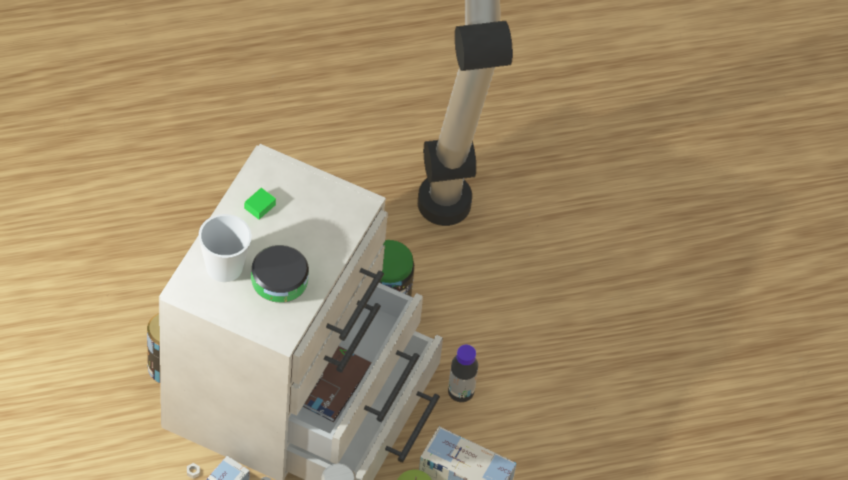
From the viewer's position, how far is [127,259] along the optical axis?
491.8cm

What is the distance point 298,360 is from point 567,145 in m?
0.875

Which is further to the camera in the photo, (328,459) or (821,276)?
(821,276)

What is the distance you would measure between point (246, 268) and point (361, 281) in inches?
8.24

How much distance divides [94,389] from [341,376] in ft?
1.329

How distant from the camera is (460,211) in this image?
4975 mm

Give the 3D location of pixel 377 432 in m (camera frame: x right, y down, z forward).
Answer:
(-0.072, 0.299, 4.679)

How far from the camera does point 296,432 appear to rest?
15.074ft

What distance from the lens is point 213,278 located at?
4.463m

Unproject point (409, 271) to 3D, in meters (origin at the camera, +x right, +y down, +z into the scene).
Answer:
(-0.023, 0.050, 4.791)

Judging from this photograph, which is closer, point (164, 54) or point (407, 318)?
point (407, 318)

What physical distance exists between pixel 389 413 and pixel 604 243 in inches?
20.99

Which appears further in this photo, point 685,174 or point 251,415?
point 685,174

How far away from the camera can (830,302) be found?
4.961 meters

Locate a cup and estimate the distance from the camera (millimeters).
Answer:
(224, 246), 4479 millimeters

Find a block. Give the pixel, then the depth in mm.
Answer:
[260,203], 4526 mm

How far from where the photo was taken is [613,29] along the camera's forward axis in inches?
206.89

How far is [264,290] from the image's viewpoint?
174.38 inches

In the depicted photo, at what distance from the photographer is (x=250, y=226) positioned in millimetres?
4523
